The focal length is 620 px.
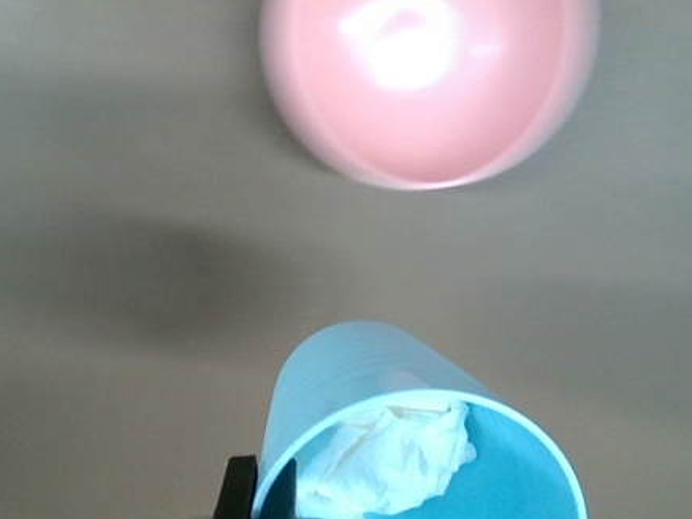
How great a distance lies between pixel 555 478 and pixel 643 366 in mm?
263

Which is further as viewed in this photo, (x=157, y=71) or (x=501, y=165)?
(x=157, y=71)

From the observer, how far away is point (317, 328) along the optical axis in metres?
0.36

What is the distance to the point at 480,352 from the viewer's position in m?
0.37

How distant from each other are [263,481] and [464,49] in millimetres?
248

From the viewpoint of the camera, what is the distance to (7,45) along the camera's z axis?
307 millimetres

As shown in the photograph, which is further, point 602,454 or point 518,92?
point 602,454

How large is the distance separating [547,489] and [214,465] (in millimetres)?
271

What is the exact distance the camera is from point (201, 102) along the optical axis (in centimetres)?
32.0

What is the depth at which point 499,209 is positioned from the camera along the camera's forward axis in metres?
0.35

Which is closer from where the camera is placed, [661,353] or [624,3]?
[624,3]

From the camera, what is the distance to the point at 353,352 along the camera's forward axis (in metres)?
0.17

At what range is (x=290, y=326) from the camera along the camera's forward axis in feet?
1.17

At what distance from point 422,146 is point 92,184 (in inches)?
7.01

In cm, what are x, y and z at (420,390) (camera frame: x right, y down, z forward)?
(1.6, 2.8, 13.3)

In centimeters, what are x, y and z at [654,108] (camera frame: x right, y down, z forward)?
(16.4, -8.0, 33.7)

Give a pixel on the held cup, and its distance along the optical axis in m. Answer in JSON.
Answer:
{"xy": [490, 515], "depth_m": 0.168}

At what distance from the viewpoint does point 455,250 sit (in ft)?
1.15
